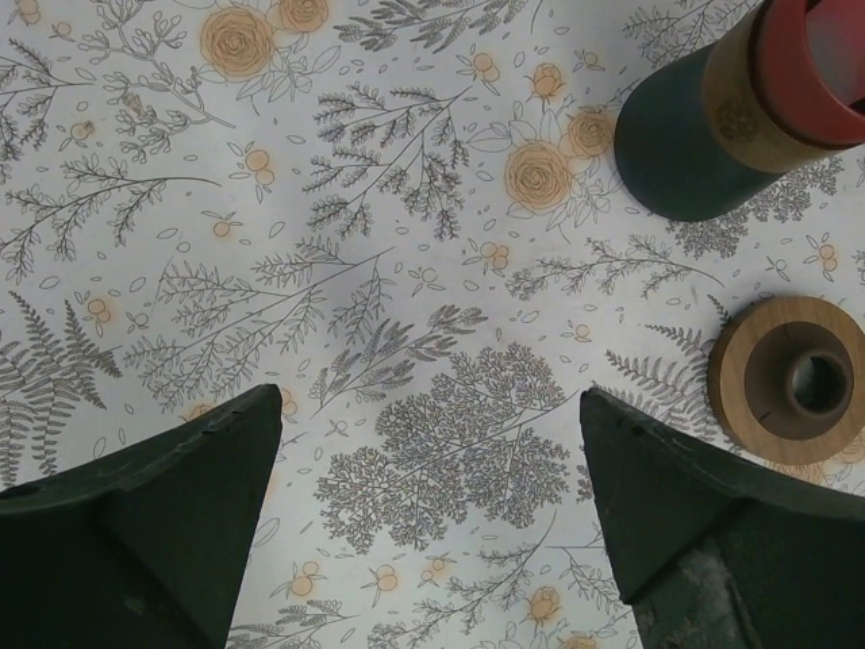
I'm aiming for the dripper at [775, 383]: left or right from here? right
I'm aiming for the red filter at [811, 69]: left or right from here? right
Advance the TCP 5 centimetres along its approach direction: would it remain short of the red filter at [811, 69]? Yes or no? yes
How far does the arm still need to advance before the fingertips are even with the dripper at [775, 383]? about 0.089 metres
